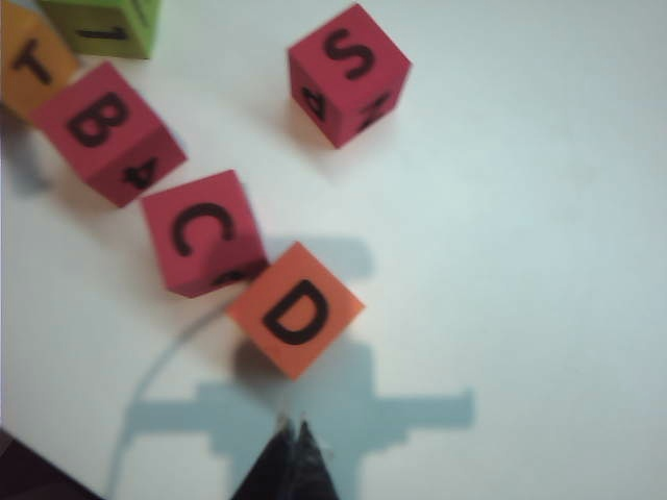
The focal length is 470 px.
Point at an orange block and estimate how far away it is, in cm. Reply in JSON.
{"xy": [295, 309], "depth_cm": 23.6}
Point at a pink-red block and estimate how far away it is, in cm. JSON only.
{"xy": [98, 122], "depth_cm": 25.0}
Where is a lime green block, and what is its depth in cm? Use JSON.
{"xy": [117, 28], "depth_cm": 28.4}
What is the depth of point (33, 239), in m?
0.286
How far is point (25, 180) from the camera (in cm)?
29.3
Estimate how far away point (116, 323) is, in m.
0.279
